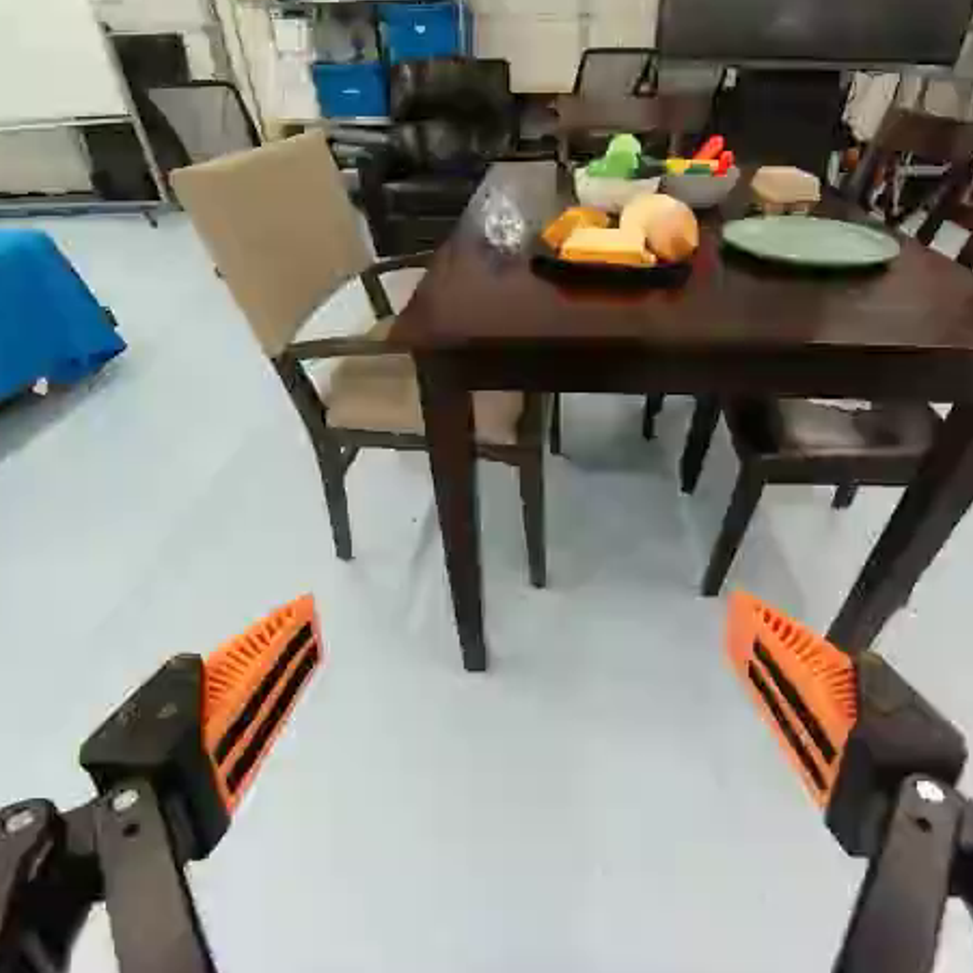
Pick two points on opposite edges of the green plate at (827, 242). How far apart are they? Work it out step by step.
Real size ~ 25.6 cm
Edge pixels: (723, 235), (897, 247)
Apparent size = sqrt((897 - 723)**2 + (247 - 235)**2) = 174 px
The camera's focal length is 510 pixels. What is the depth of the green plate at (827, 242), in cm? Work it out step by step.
Distance from the camera = focal length * real size / apparent size = 510 * 25.6 / 174 = 75.0 cm
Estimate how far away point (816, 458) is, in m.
0.869
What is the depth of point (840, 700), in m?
0.122
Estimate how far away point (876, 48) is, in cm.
292.0
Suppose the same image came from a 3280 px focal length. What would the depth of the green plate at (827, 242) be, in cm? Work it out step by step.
Distance from the camera = focal length * real size / apparent size = 3280 * 25.6 / 174 = 482.6 cm
